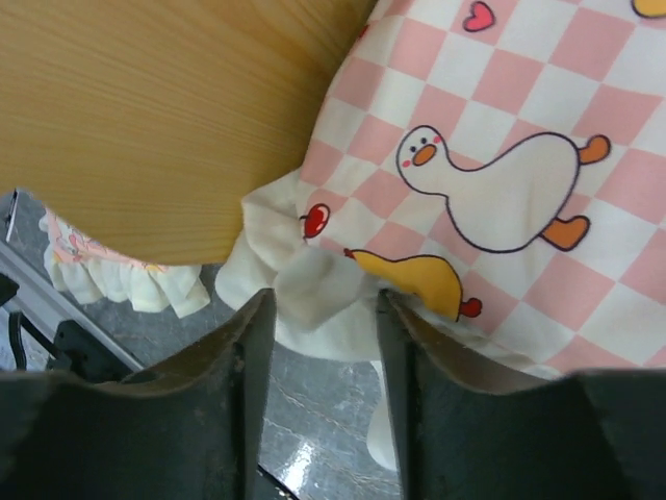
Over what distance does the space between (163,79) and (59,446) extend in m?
0.11

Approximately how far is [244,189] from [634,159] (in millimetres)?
125

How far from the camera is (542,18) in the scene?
0.371 ft

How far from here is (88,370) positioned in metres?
0.37

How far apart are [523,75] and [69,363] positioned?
0.44m

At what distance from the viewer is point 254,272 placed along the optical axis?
16.1 cm

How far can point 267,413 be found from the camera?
0.31m

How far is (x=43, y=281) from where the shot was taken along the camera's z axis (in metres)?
0.42

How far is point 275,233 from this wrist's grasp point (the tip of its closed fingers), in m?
0.03

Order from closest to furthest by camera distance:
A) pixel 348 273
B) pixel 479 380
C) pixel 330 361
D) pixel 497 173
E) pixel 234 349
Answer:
pixel 479 380
pixel 234 349
pixel 497 173
pixel 348 273
pixel 330 361

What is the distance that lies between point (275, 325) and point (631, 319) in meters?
0.11

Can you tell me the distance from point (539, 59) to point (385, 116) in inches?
1.87

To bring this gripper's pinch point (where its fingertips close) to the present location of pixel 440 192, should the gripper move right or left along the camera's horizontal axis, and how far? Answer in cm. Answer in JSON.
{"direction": "right", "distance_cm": 3.5}

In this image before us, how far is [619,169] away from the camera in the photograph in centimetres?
10.0

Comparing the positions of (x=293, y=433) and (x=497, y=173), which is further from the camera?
(x=293, y=433)

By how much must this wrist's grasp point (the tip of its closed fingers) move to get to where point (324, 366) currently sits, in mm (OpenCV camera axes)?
(-3, 62, 135)

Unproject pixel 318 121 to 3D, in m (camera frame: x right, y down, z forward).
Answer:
(-0.005, -0.048, 0.152)

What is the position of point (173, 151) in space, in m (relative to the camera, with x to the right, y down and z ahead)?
(-0.050, -0.031, 0.128)

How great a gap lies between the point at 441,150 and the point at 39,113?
109mm

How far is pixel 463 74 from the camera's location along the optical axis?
12.6 cm

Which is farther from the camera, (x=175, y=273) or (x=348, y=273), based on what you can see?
(x=175, y=273)

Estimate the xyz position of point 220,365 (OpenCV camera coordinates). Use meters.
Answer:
(-0.023, 0.024, 0.084)

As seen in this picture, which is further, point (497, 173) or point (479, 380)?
point (497, 173)

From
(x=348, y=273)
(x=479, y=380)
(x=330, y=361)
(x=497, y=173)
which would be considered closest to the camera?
(x=479, y=380)

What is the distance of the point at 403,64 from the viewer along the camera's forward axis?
135mm

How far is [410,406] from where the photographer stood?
0.284ft

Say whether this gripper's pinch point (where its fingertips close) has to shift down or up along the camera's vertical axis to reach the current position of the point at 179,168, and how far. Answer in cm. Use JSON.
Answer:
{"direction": "up", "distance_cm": 4.5}
